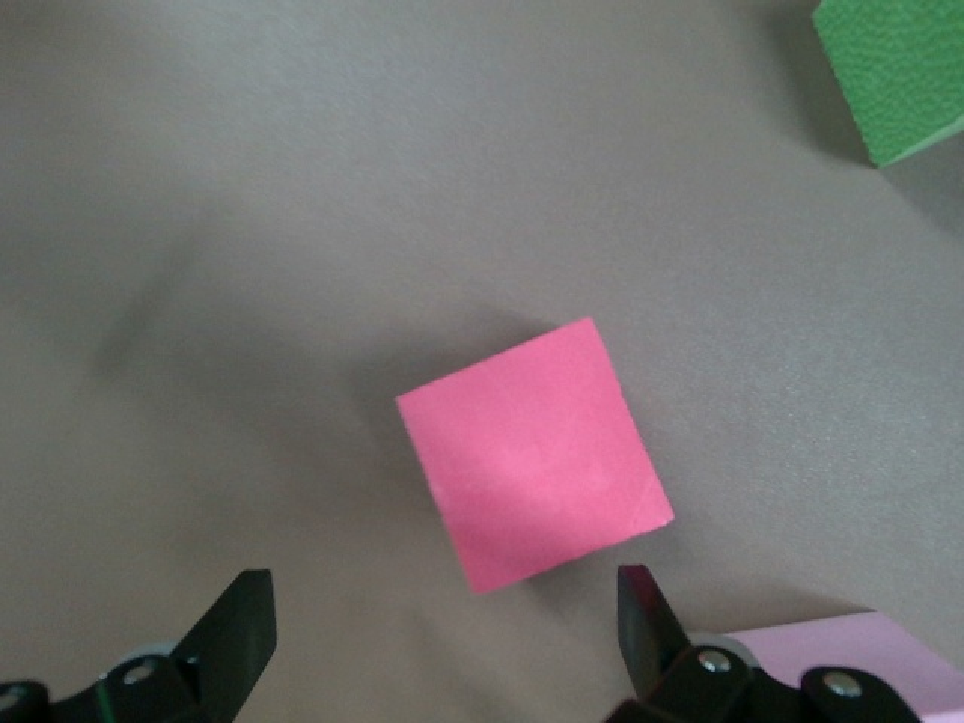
Trimming the picture strip by strip from its bottom, does the green block at column 895, row 51 survive longer than the pink block at column 539, row 473?
A. yes
B. no
A
Looking from the camera, on which side of the pink block at column 539, row 473 would you fail to find the green block at column 895, row 51, right or left?
A. right
B. left
B
If a caption for this image read 'the green block at column 895, row 51 is on the right, the pink block at column 539, row 473 is on the left', would the caption contain an error?
A. no
B. yes
A
